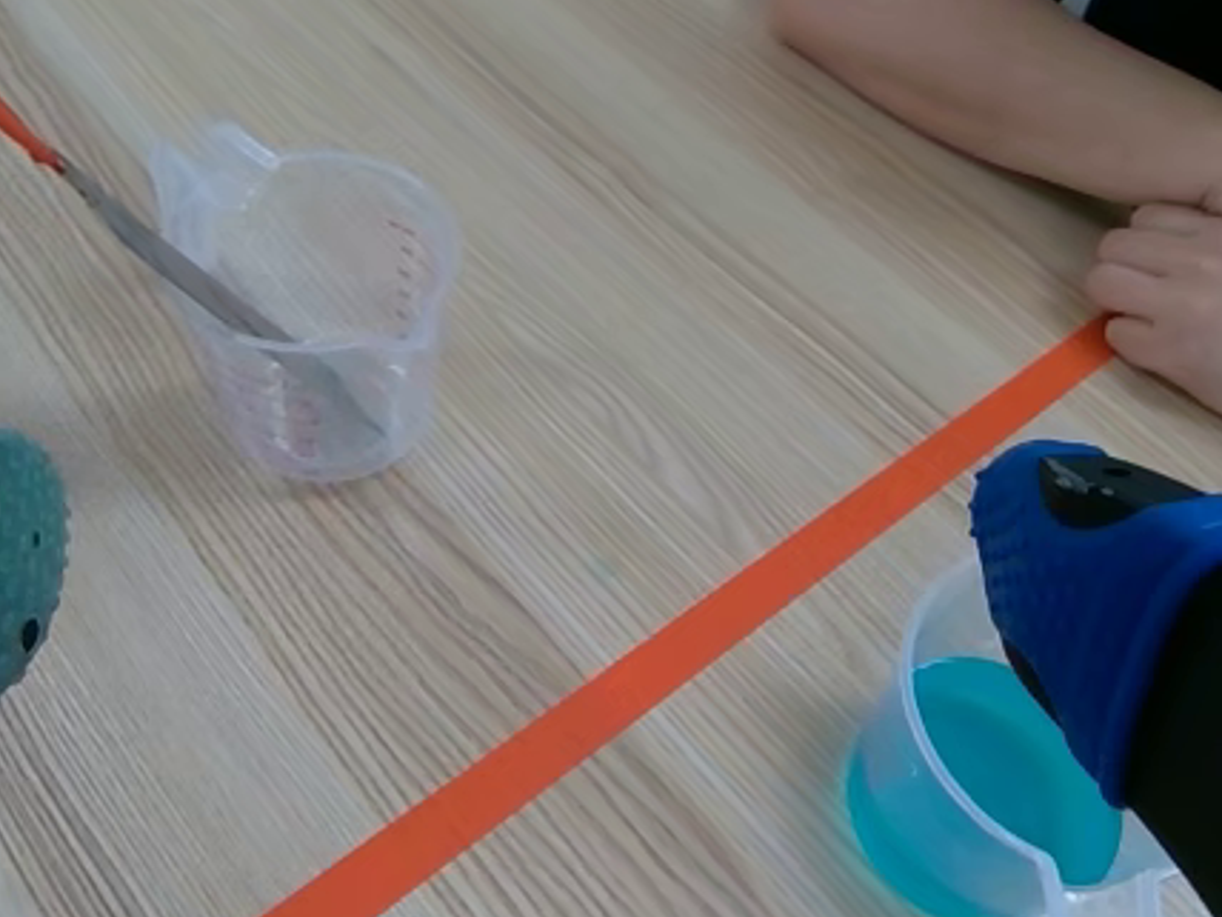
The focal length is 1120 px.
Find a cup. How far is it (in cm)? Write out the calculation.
Pixel: (329, 241)
Edges: (262, 464), (316, 152)
Size in the image = √((316 − 262)² + (464 − 152)²) = 317 px
Physical size ≈ 10.8 cm
Distance from the camera = focal length × physical size ÷ size in the image = 1120 × 10.8 ÷ 317 = 38.2 cm
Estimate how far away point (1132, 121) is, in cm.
50.7
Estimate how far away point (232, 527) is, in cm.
38.7
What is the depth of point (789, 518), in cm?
42.2
